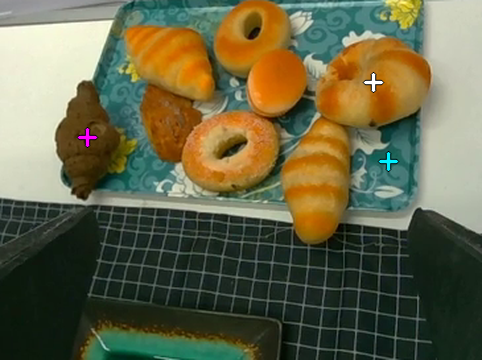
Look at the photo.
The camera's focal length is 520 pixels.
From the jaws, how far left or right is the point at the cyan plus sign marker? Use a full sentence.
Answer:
The off-center distance of the point at the cyan plus sign marker from the gripper centerline is 5.2in right.
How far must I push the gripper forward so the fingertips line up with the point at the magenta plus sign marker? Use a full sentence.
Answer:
The axial distance from the jaws to the point at the magenta plus sign marker is 10.8in.
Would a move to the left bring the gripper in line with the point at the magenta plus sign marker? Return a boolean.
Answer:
True
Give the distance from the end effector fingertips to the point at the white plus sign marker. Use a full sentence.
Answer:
Measured from the fingertips, the point at the white plus sign marker is 13.6in away.
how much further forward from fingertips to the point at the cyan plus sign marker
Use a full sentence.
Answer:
Along the tool axis, the point at the cyan plus sign marker sits beyond the tool tip by 9.1in.
